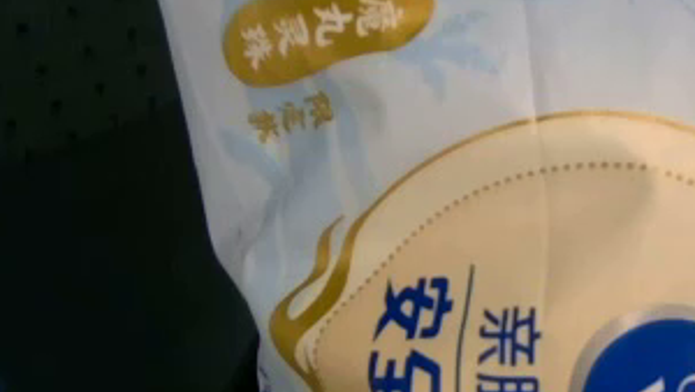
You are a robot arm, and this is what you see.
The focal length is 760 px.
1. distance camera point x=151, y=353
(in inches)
15.0 in
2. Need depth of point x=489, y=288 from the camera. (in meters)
0.072 m
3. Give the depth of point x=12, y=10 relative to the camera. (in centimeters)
40.4 cm
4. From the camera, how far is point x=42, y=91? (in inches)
17.2 in
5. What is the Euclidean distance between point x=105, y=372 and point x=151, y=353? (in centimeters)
2.2 cm
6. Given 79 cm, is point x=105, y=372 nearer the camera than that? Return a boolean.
true
